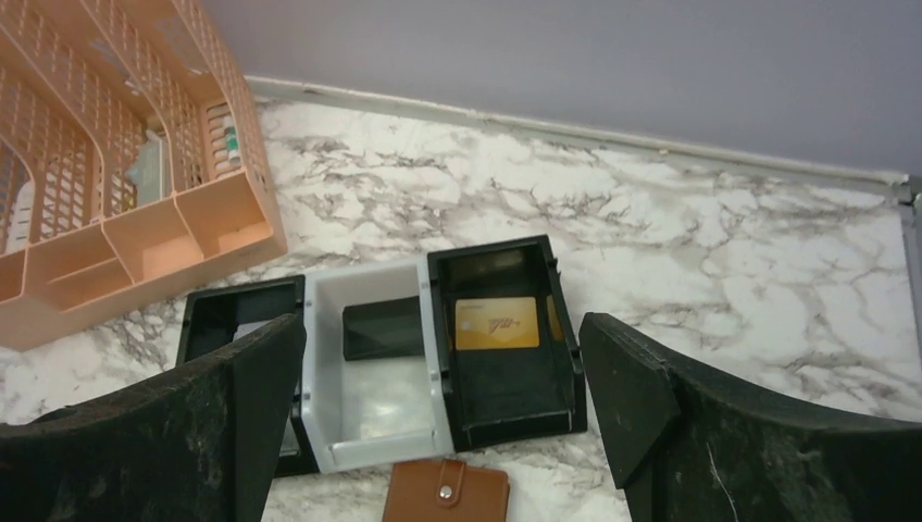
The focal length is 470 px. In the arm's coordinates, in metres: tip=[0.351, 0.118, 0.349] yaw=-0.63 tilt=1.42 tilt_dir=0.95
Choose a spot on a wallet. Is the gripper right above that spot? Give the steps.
Wallet: pixel (443, 489)
Spot straight below the gripper: (488, 468)
Offset right in the image: about -0.040 m
Offset up in the image: about -0.017 m
Image right, in the arm's axes = (cos(yaw), sin(yaw)) = (cos(-0.63), sin(-0.63)) = (0.808, -0.589)
Image up, in the arm's axes = (-sin(yaw), cos(yaw)) = (0.589, 0.808)
Move = offset right * image right + offset up * image up = -0.040 * (0.808, -0.589) + (-0.017) * (0.589, 0.808) = (-0.042, 0.010) m
Goal = tip + move = (0.351, 0.118) + (-0.042, 0.010) = (0.309, 0.128) m
Distance to move = sqrt((-0.042)^2 + 0.010^2) = 0.043 m
Lined up (within 0.02 m)? 0.043 >= 0.02, so no
